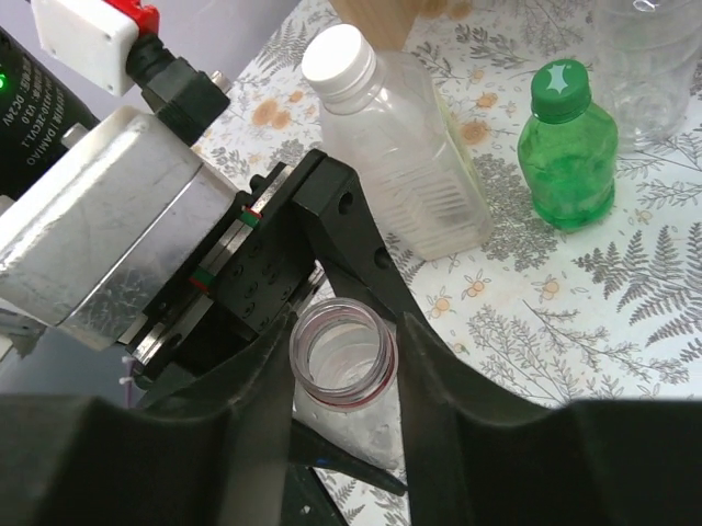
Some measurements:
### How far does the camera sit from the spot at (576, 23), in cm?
42.7

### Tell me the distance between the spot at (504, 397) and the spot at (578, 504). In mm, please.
47

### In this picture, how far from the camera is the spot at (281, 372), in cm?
9.6

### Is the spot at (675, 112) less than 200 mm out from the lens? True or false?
False.

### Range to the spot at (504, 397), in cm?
7.7

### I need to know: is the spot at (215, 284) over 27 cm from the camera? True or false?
False.

